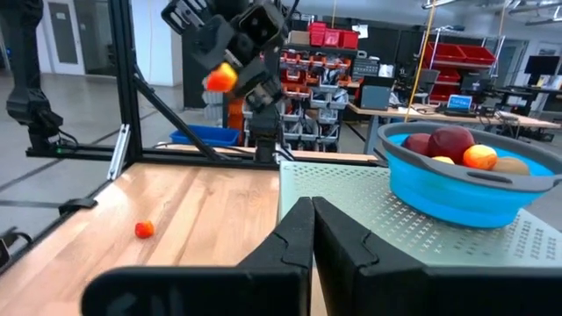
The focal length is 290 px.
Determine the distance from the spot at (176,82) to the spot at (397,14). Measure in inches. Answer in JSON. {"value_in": 156.0}
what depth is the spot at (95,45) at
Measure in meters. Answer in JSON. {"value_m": 5.045}
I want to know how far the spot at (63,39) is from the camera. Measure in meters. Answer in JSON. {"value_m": 4.963}
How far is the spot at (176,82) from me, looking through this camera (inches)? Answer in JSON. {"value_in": 200.6}
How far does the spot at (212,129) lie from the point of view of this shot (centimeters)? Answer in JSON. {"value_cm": 265.8}
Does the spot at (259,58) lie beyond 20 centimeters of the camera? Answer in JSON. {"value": true}
